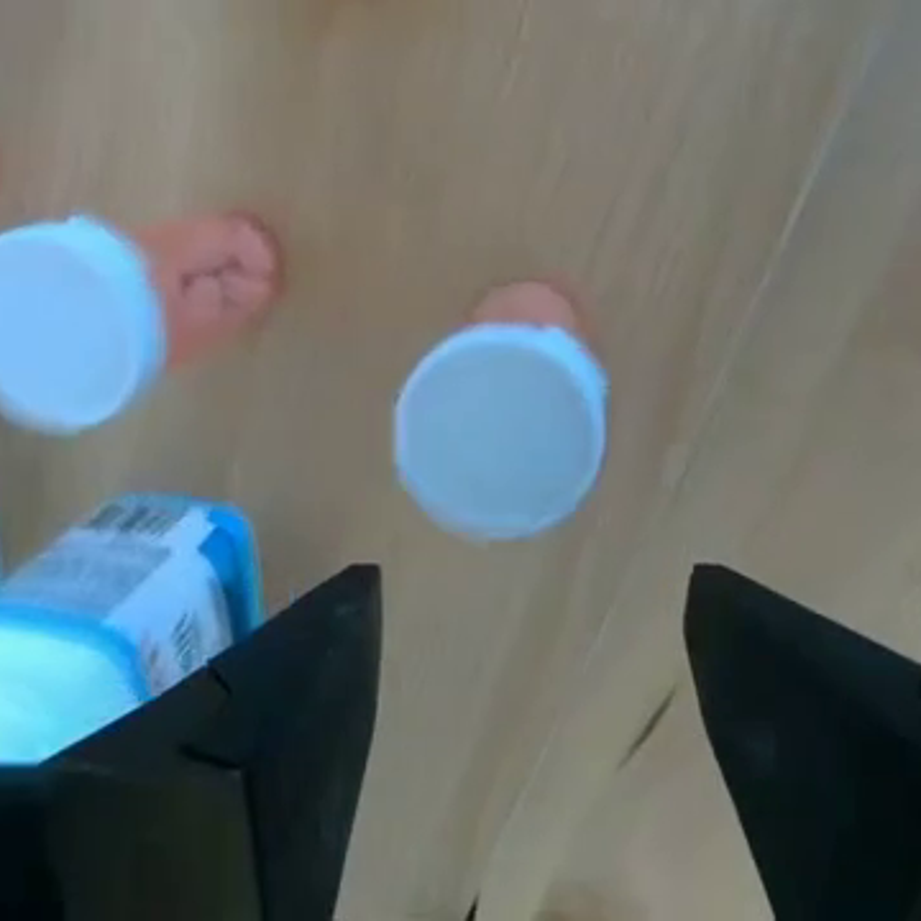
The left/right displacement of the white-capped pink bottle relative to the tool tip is 0.4 cm left.
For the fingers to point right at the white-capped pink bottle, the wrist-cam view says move up.
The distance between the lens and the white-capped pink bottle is 10.5 cm.
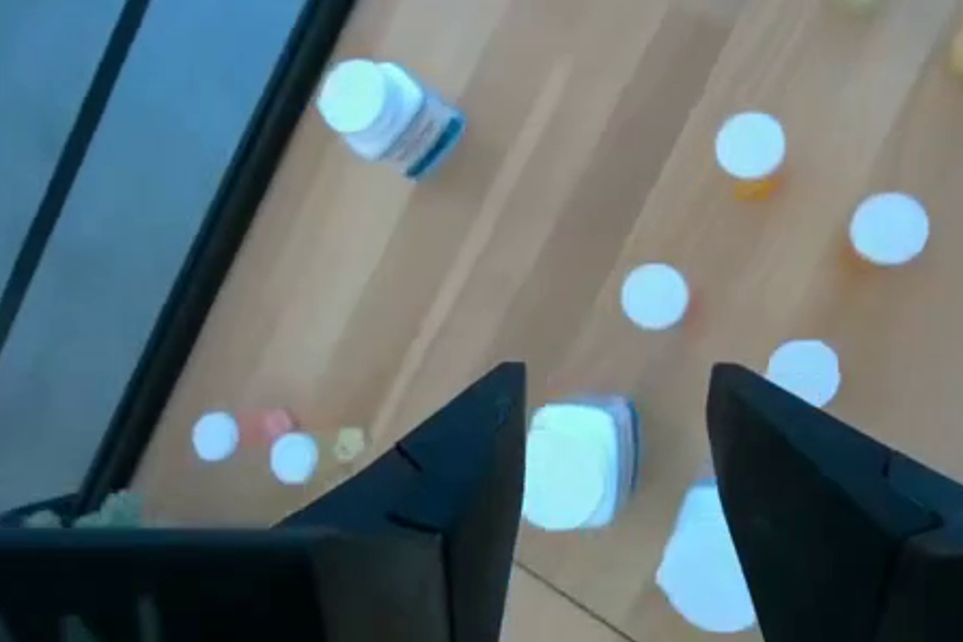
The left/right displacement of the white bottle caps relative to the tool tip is 6.8 cm right.
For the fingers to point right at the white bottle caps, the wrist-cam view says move up.
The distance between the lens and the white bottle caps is 27.5 cm.
